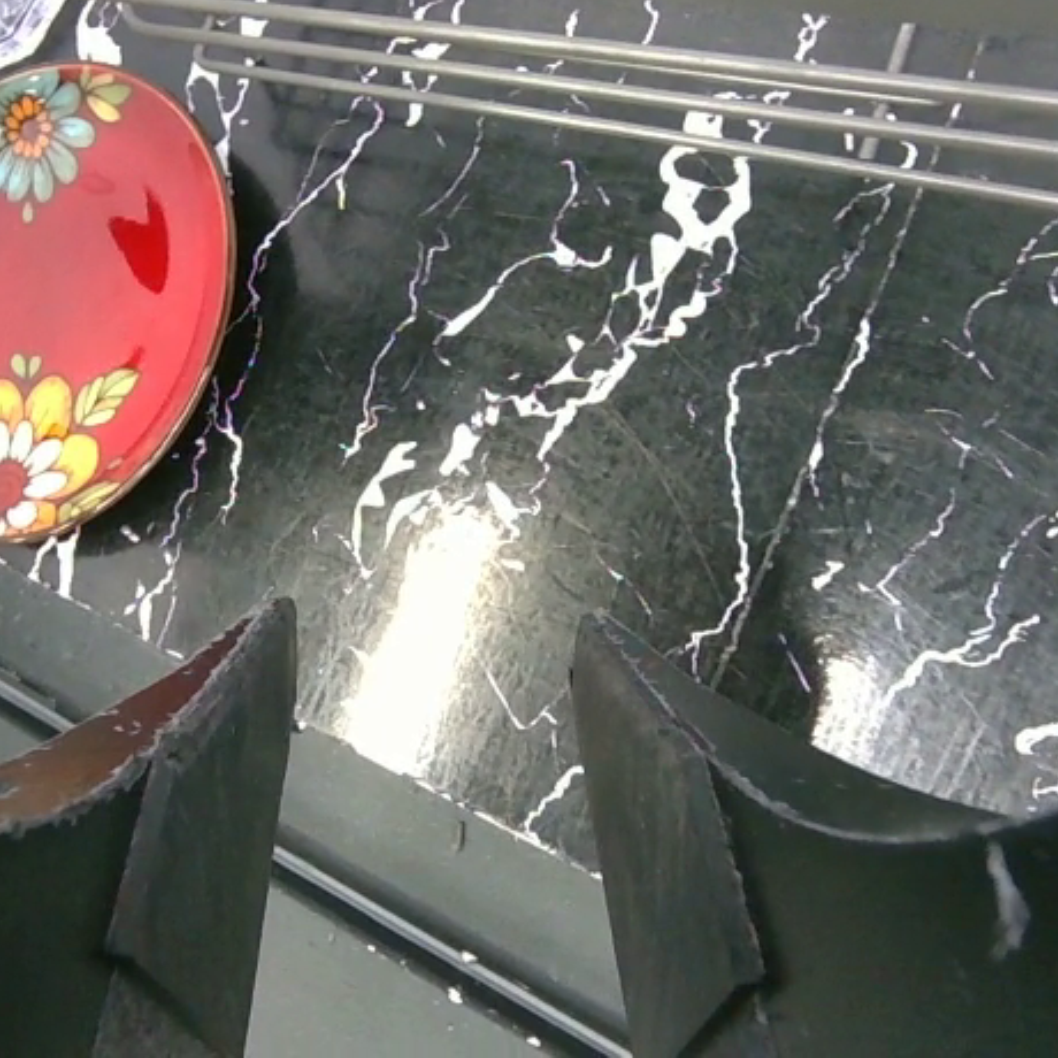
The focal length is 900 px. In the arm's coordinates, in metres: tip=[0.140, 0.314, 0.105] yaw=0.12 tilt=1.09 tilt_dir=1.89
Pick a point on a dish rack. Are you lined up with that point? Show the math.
Dish rack: pixel (615, 70)
Going straight down, the gripper lands at: (558, 650)
Gap right in the picture ≈ 0.022 m
Gap up in the picture ≈ 0.160 m
Picture right, in the arm's axes = (cos(yaw), sin(yaw)) = (cos(0.12), sin(0.12)) = (0.993, 0.120)
Picture up, in the arm's axes = (-sin(yaw), cos(yaw)) = (-0.120, 0.993)
Move = gap right × picture right + gap up × picture up = 0.022 × (0.993, 0.120) + 0.160 × (-0.120, 0.993) = (0.003, 0.162) m
New position = tip + move = (0.140, 0.314) + (0.003, 0.162) = (0.143, 0.476) m
Distance to move = √(0.003² + 0.162²) = 0.162 m
Lined up (within 0.02 m)? 0.162 ≥ 0.02, so no
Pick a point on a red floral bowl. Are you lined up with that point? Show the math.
Red floral bowl: pixel (28, 300)
Going straight down, the gripper lands at: (558, 650)
Gap right in the picture ≈ -0.172 m
Gap up in the picture ≈ 0.118 m
Picture right, in the arm's axes = (cos(yaw), sin(yaw)) = (cos(0.12), sin(0.12)) = (0.993, 0.120)
Picture up, in the arm's axes = (-sin(yaw), cos(yaw)) = (-0.120, 0.993)
Move = gap right × picture right + gap up × picture up = -0.172 × (0.993, 0.120) + 0.118 × (-0.120, 0.993) = (-0.185, 0.097) m
New position = tip + move = (0.140, 0.314) + (-0.185, 0.097) = (-0.045, 0.411) m
Distance to move = √((-0.185)² + 0.097²) = 0.209 m
Lined up (within 0.02 m)? 0.209 ≥ 0.02, so no
